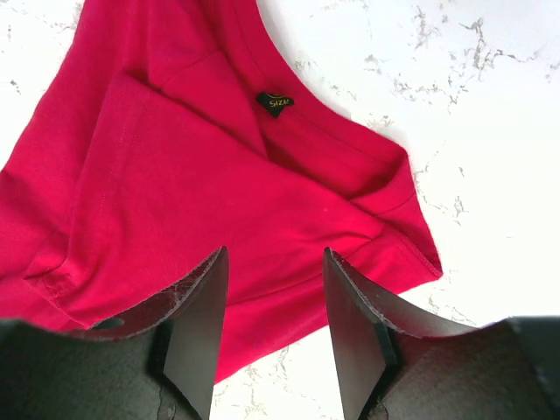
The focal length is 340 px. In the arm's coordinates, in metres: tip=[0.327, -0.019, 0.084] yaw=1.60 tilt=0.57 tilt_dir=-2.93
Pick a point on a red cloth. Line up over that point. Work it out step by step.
Red cloth: at (150, 162)
Where the gripper would land: (287, 211)
Error right in the picture ~ -0.086 m
Error up in the picture ~ 0.030 m
Picture right, in the arm's axes = (cos(yaw), sin(yaw)) = (cos(1.60), sin(1.60)) = (-0.029, 1.000)
Picture up, in the arm's axes = (-sin(yaw), cos(yaw)) = (-1.000, -0.029)
Move = error right * picture right + error up * picture up = -0.086 * (-0.029, 1.000) + 0.030 * (-1.000, -0.029) = (-0.028, -0.087) m
Target = tip + move = (0.327, -0.019) + (-0.028, -0.087) = (0.299, -0.106) m
Length of the move = sqrt((-0.028)**2 + (-0.087)**2) = 0.091 m
Lined up already (within 0.02 m)? 0.091 >= 0.02, so no
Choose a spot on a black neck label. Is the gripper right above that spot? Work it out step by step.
Black neck label: at (275, 104)
Where the gripper would land: (287, 211)
Error right in the picture ~ -0.007 m
Error up in the picture ~ 0.063 m
Picture right, in the arm's axes = (cos(yaw), sin(yaw)) = (cos(1.60), sin(1.60)) = (-0.029, 1.000)
Picture up, in the arm's axes = (-sin(yaw), cos(yaw)) = (-1.000, -0.029)
Move = error right * picture right + error up * picture up = -0.007 * (-0.029, 1.000) + 0.063 * (-1.000, -0.029) = (-0.063, -0.009) m
Target = tip + move = (0.327, -0.019) + (-0.063, -0.009) = (0.264, -0.028) m
Length of the move = sqrt((-0.063)**2 + (-0.009)**2) = 0.064 m
Lined up (within 0.02 m)? 0.064 >= 0.02, so no
